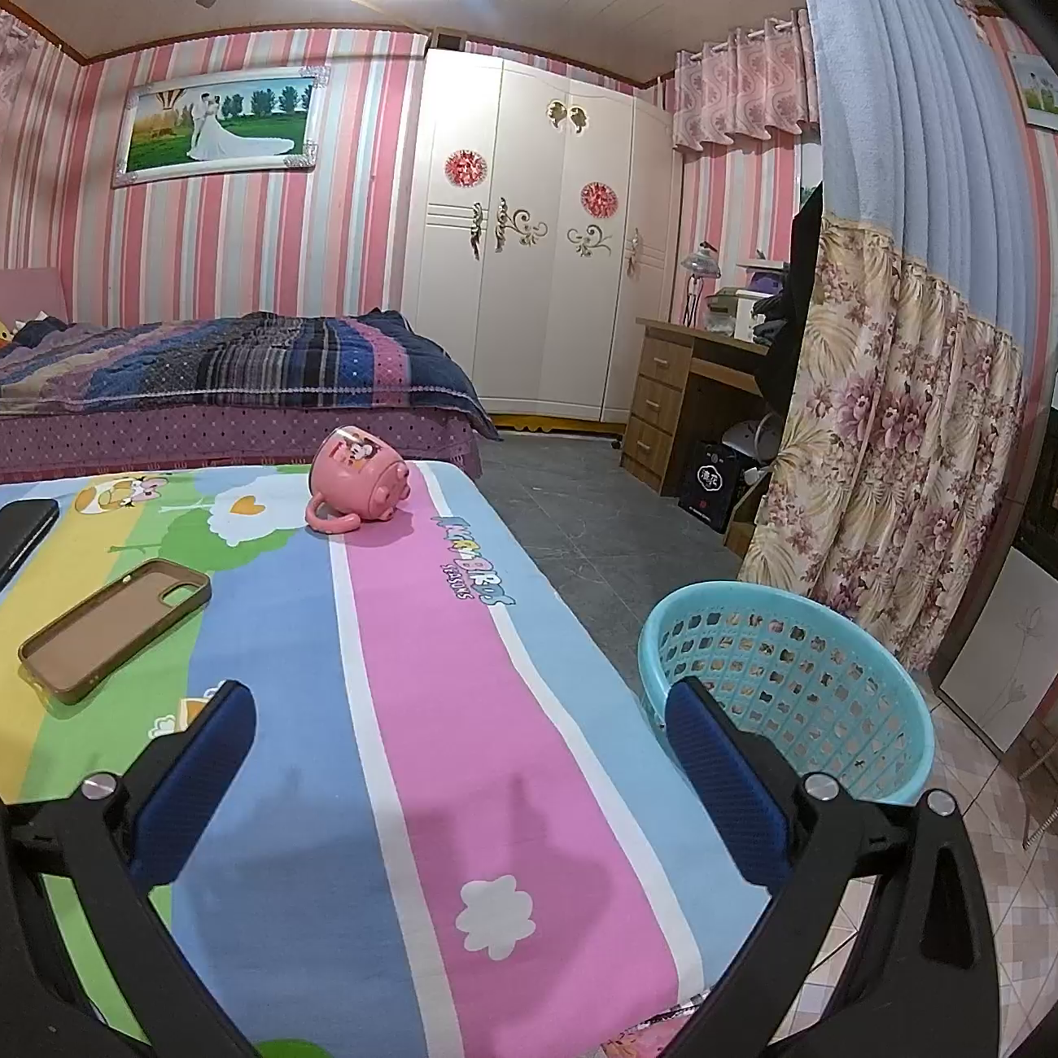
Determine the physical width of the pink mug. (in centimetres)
9.1
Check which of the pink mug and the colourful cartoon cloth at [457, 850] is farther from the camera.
pink mug
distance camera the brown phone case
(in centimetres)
27.4
